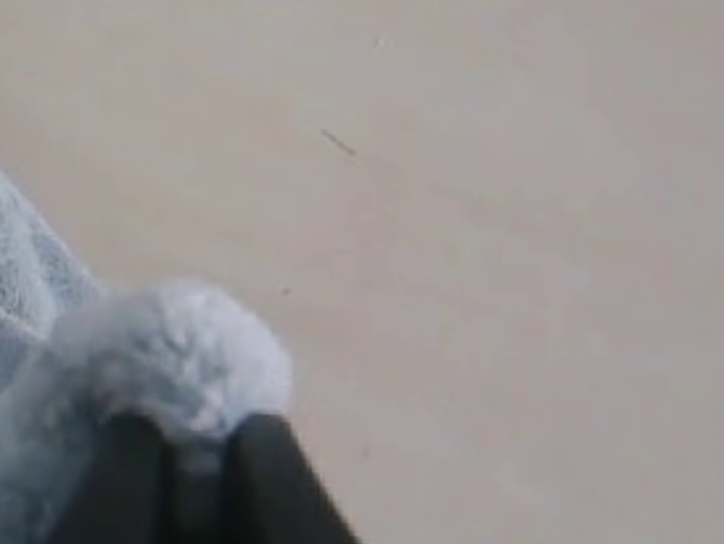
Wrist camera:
What's nearer the camera in this picture, the point at x=643, y=503 or the point at x=672, y=69? Answer: The point at x=643, y=503
The point at x=350, y=312 — depth? No need to be exact. Answer: Roughly 20 inches
Measure how far the point at x=416, y=532 and the point at x=416, y=381 are from each other. No need to be exact. Answer: Roughly 2 inches
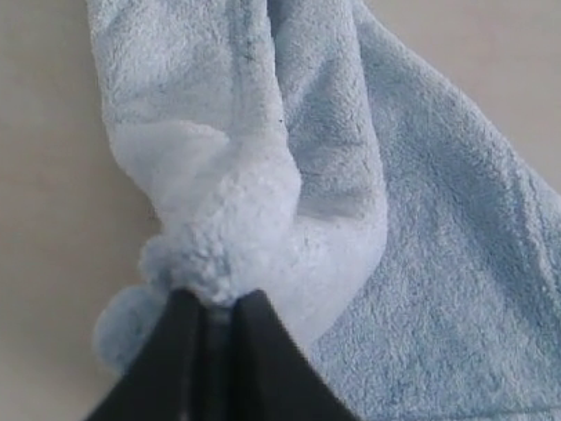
What's nearer the camera in this picture, the point at x=406, y=35 or the point at x=228, y=327? Answer: The point at x=228, y=327
The point at x=493, y=387 — depth? No need to be exact. Answer: Roughly 12 inches
Measure how far the point at x=228, y=327 and the point at x=493, y=387 are from each other. No need to be exact. Answer: Roughly 9 inches
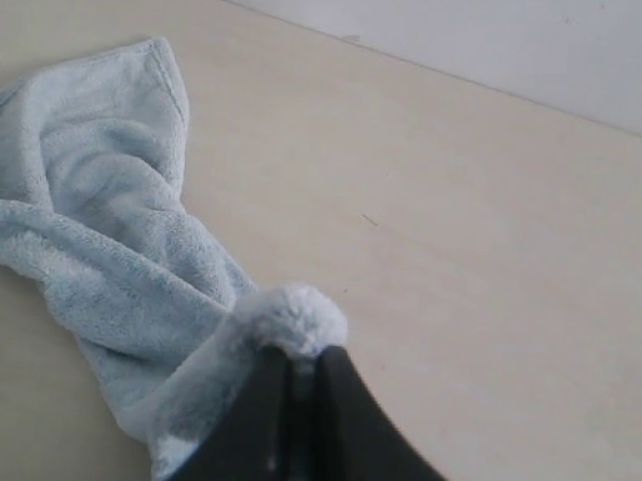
What's nearer the camera in this picture, the point at x=389, y=331 or the point at x=548, y=63? Answer: The point at x=389, y=331
The point at x=84, y=136 — depth? No need to be exact. Answer: Roughly 23 inches
Measure how far the point at x=84, y=136 and the point at x=267, y=24 are from each other. No need to be exact. Answer: Roughly 10 inches
